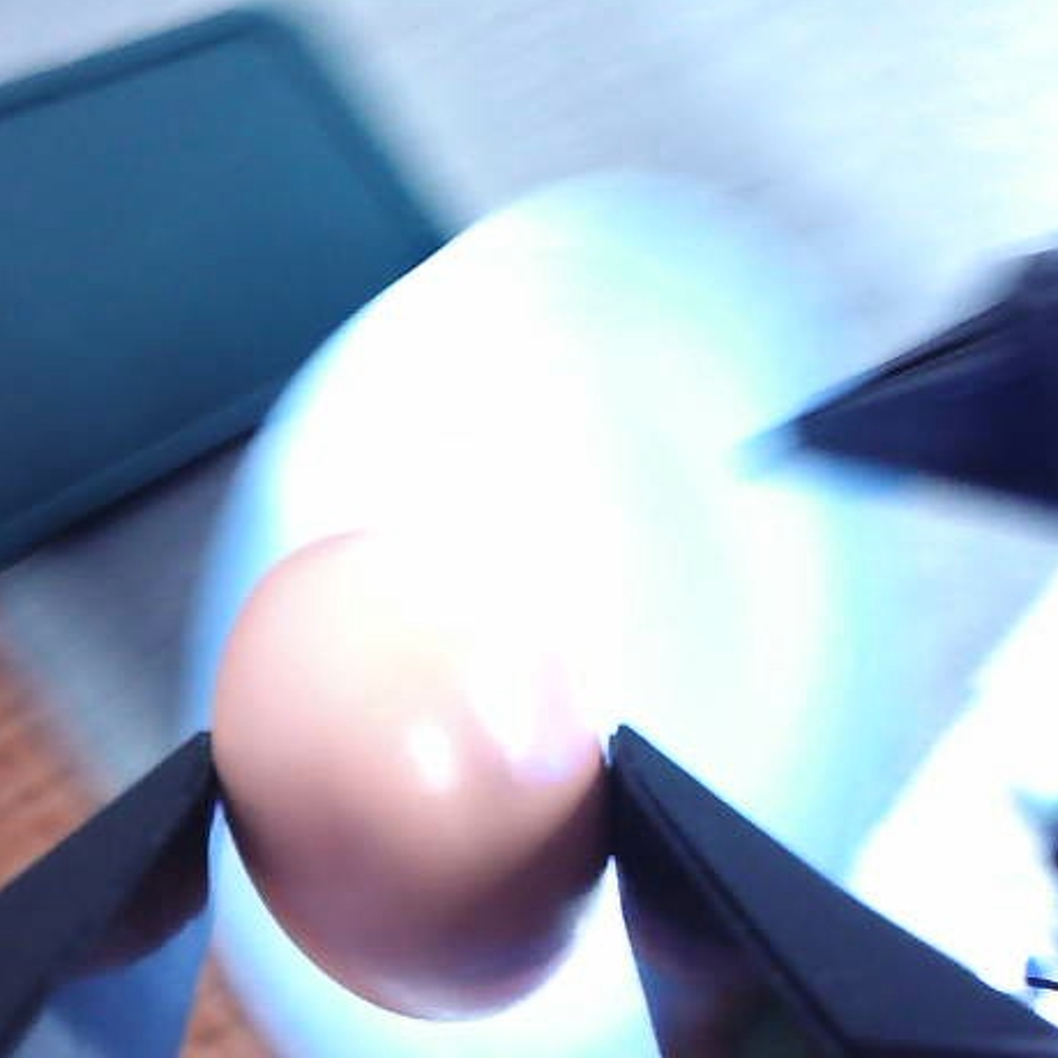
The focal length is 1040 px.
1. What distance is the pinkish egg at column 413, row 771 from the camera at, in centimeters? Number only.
10.4
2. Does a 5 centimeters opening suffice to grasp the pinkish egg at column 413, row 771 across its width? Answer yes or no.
Yes.
